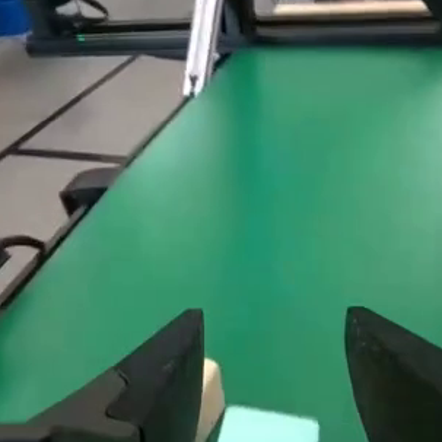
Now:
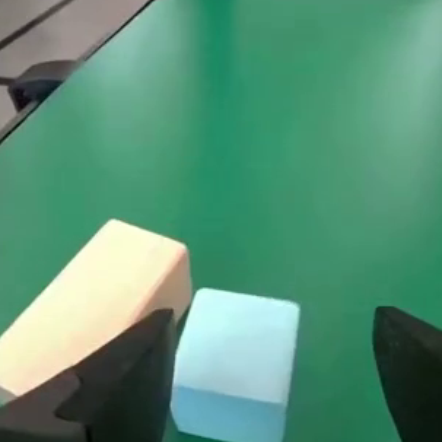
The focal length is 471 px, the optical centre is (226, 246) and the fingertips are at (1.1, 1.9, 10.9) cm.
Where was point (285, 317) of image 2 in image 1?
[305, 436]
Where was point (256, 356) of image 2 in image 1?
out of view
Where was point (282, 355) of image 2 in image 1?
out of view
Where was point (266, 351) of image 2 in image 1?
out of view
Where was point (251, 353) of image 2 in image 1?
out of view
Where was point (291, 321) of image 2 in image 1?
[311, 440]
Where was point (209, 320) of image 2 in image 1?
[237, 440]
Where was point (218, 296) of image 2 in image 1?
[245, 415]
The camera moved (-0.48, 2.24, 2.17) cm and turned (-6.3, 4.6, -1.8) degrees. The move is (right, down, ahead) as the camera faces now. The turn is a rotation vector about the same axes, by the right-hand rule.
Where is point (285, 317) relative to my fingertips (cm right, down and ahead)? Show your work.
Match in image 1: (305, 436)
Lens distortion: small
With the camera's turn undone = (305, 436) rotated by (6.3, -4.6, 1.8) degrees = (259, 378)
Parallax in y = 378 − 317 = 61 px
Pixels from centre = 378 − 246 = 132 px
Depth = (focal length × move down − pixels from centre × move ahead) ÷ parallax = (471 × 2.24 − 132 × 2.17) ÷ 61 = (1055.04 − 286.44) ÷ 61 = 768.6 ÷ 61 = 12.6 cm
Right of the camera = (x − centre x) × depth ÷ focal length = (285 − 226) × 12.6 ÷ 471 = 1.6 cm
Down from the camera = (y − centre y) × depth ÷ focal length = (317 − 246) × 12.6 ÷ 471 = 1.9 cm
Offset = (right, down, depth) − fingertips = (1.6, 1.9, 12.6) − (1.1, 1.9, 10.9) = (0.5, 0.0, 1.7) cm
Would closing now pinch that exact spot? no
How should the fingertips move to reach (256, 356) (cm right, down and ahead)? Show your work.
Match in image 1: out of view, so can't triangulate
Estimated depth ≈ 11.7 cm
Right of the camera = (x − centre x) × depth ÷ focal length = (256 − 226) × 11.7 ÷ 471 = 0.7 cm
Down from the camera = (y − centre y) × depth ÷ focal length = (356 − 246) × 11.7 ÷ 471 = 2.7 cm
Offset = (right, down, depth) − fingertips = (0.7, 2.7, 11.7) − (1.1, 1.9, 10.9) = (-0.4, 0.8, 0.8) cm
Would closing now pinch that exact spot? maybe
